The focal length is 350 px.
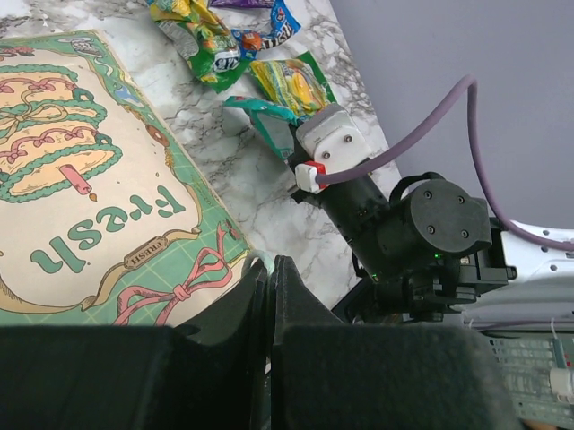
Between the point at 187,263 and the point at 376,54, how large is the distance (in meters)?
0.727

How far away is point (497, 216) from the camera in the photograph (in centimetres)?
32.9

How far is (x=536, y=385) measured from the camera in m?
0.740

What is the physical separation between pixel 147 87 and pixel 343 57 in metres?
0.468

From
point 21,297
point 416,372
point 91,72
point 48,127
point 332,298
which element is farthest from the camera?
point 332,298

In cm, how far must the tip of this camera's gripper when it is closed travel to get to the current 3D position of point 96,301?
9.8

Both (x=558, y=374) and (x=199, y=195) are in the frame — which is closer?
(x=199, y=195)

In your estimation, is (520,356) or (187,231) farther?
(520,356)

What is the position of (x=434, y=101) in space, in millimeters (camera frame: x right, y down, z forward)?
(302, -248, 732)

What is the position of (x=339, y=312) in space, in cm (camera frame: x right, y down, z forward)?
(7.8, 14.7, 56.0)

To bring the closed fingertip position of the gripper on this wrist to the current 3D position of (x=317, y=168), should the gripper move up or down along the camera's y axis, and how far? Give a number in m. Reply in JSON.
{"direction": "up", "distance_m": 0.056}

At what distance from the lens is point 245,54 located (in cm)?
53.2

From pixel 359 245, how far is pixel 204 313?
25.7 centimetres

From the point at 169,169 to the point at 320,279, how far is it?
0.366 m

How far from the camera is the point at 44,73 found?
0.732 ft

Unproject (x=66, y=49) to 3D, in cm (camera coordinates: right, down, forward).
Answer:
(-15.9, -12.1, 24.7)

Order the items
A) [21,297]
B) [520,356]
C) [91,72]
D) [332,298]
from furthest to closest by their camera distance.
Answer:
1. [520,356]
2. [332,298]
3. [91,72]
4. [21,297]

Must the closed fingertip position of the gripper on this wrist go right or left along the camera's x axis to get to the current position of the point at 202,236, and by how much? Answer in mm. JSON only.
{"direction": "left", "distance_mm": 48}

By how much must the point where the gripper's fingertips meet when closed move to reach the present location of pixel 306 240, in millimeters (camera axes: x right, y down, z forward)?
(32, 14, 402)

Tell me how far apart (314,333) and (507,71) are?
2.545 ft

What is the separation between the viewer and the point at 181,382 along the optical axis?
3.6 centimetres

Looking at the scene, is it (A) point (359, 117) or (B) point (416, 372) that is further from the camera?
(A) point (359, 117)

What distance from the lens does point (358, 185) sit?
32.5cm

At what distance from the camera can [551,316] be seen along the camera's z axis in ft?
2.404

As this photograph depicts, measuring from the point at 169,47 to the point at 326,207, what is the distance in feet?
1.008

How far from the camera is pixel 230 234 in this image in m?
0.244

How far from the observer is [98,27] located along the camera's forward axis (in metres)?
0.397
